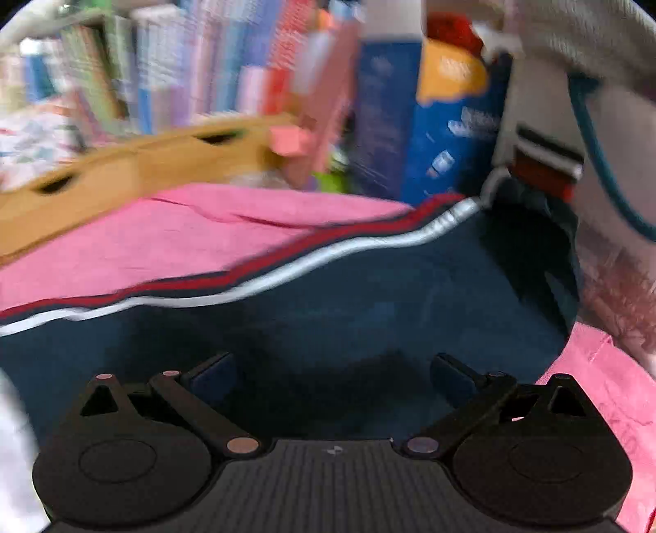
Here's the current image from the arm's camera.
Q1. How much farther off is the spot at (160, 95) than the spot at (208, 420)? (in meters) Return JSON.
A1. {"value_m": 0.242}

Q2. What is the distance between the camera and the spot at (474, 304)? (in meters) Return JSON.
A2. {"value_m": 0.189}

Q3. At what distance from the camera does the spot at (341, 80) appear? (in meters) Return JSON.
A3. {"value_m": 0.296}

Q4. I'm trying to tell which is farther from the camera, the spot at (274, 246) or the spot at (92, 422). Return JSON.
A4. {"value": "spot at (274, 246)"}

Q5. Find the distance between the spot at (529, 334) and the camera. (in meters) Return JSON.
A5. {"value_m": 0.172}

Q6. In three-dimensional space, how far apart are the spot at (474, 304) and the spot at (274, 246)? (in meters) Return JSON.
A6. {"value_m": 0.161}

